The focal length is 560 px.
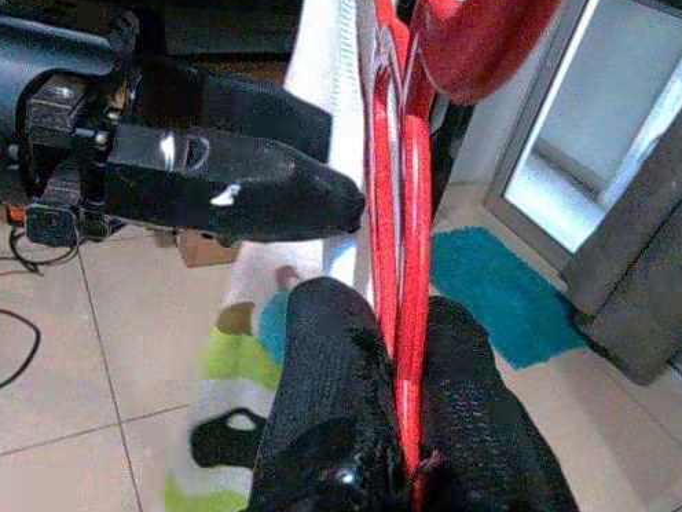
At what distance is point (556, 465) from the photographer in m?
0.063

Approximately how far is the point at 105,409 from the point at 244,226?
0.971 meters

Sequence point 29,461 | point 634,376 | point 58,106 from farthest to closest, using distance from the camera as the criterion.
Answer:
point 634,376 → point 29,461 → point 58,106

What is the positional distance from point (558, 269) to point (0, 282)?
4.560 ft

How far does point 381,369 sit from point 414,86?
1.42 inches

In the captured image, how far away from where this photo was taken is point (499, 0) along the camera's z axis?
63mm

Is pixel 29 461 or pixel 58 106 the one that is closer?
pixel 58 106

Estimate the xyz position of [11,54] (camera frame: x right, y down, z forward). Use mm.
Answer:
(-81, -49, 136)

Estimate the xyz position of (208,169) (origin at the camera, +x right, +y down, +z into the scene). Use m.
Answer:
(-0.034, -0.022, 0.141)

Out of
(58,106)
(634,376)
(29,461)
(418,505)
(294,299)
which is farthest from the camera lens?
(634,376)

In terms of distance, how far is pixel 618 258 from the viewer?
120.5 cm

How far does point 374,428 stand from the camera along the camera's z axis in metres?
0.060

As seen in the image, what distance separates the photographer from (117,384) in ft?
3.372

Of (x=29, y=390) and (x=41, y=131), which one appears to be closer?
(x=41, y=131)

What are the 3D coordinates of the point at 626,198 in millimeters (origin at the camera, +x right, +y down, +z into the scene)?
(612, -122, 1195)

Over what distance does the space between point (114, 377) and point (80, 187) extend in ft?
3.253

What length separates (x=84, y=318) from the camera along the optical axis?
1127 mm

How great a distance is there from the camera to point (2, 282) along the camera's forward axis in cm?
117.4

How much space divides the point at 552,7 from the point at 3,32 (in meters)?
0.132

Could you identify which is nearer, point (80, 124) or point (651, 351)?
point (80, 124)

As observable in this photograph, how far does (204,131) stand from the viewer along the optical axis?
0.142 meters

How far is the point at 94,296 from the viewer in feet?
3.854
